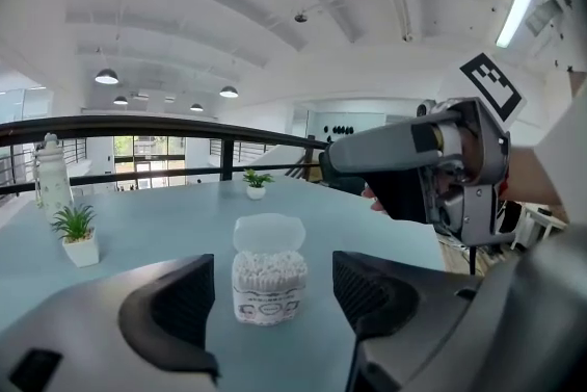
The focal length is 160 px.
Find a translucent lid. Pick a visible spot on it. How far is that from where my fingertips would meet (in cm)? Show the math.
Where the fingertips would meet: at (287, 251), depth ≈ 11.0 cm
Translucent lid: at (263, 232), depth ≈ 15.2 cm
Forward = object depth - fingertip depth = 15.2 - 11.0 = 4.2 cm
Right of the fingertips ≈ -2.1 cm
Down from the fingertips ≈ -0.1 cm
Distance = sqrt(forward^2 + right^2 + down^2) = sqrt(4.2^2 + (-2.1)^2 + (-0.1)^2) = 4.7 cm
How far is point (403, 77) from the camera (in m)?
2.249
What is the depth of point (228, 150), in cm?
80.0
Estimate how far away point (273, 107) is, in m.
4.566
